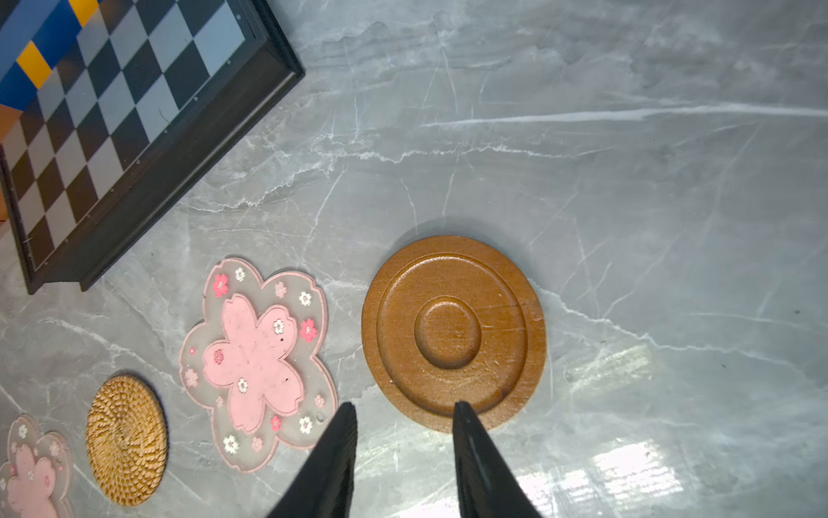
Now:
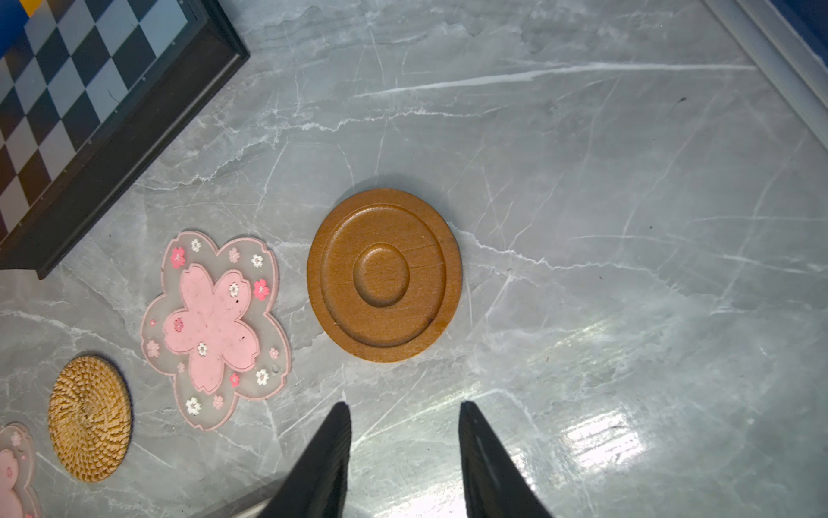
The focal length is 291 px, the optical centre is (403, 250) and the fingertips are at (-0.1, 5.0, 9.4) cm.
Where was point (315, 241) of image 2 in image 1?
[372, 287]
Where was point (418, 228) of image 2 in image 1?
[494, 285]
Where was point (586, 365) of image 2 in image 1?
[699, 469]
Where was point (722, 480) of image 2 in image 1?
out of view
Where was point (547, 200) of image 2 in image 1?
[656, 265]
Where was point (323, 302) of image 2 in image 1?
[378, 356]
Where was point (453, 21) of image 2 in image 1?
[545, 45]
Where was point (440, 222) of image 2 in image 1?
[522, 282]
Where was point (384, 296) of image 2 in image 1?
[448, 356]
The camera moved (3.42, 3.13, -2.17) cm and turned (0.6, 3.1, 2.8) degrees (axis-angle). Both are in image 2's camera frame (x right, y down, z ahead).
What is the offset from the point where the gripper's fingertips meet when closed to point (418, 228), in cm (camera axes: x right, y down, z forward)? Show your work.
Same point in image 1: (494, 285)
Lens distortion: small
With the camera's turn undone = (494, 285) rotated by (-0.6, -3.1, -2.8) degrees = (479, 283)
Parallax in x = 479 − 418 = 61 px
Pixels from centre = 479 − 403 = 76 px
Depth = (focal length × move right − pixels from centre × move ahead) / parallax = (291 × 3.42 − 76 × (-2.17)) / 61 = (995.22 − (-164.92)) / 61 = 1160.14 / 61 = 19.0 cm
Right of the camera = (x − centre x) × depth / focal length = (418 − 403) × 19.0 / 291 = 1.0 cm
Down from the camera = (y − centre y) × depth / focal length = (228 − 250) × 19.0 / 291 = -1.4 cm
From the fingertips = (right, down, depth) − fingertips = (1.0, -1.4, 19.0) − (-0.1, 5.0, 9.4) = (1.1, -6.4, 9.6) cm
Between the fingers? no
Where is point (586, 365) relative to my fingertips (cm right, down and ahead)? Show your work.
Same point in image 1: (699, 469)
Lens distortion: small
With the camera's turn undone = (699, 469) rotated by (-0.6, -3.1, -2.8) degrees = (680, 448)
Parallax in x = 680 − 586 = 94 px
Pixels from centre = 680 − 403 = 277 px
Depth = (focal length × move right − pixels from centre × move ahead) / parallax = (291 × 3.42 − 277 × (-2.17)) / 94 = (995.22 − (-601.09)) / 94 = 1596.31 / 94 = 17.0 cm
Right of the camera ≈ 10.7 cm
Down from the camera ≈ 6.3 cm
From the fingertips = (right, down, depth) − fingertips = (10.7, 6.3, 17.0) − (-0.1, 5.0, 9.4) = (10.8, 1.3, 7.6) cm
Between the fingers? no
